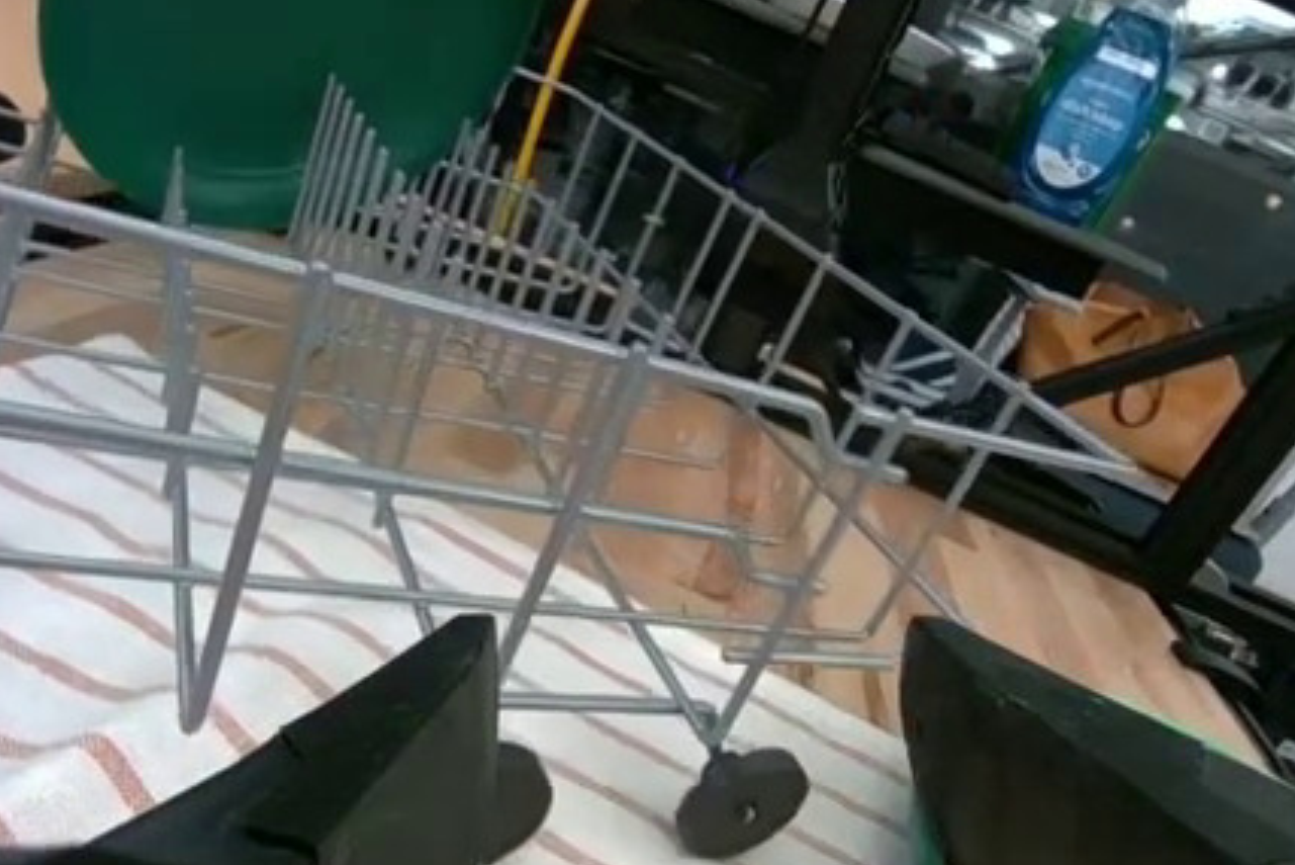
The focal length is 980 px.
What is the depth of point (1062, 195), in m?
1.03
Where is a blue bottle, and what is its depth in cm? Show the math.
Location: (1087, 135)
Edges: (1067, 59), (1159, 91)
Apparent size = √((1159 − 1067)² + (91 − 59)²) = 97 px
Real size ≈ 9.5 cm
Distance = focal length × real size ÷ apparent size = 980 × 9.5 ÷ 97 = 96.0 cm
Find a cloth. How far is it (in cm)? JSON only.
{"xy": [28, 745], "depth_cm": 24.8}
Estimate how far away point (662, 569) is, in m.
0.46
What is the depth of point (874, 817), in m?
0.35
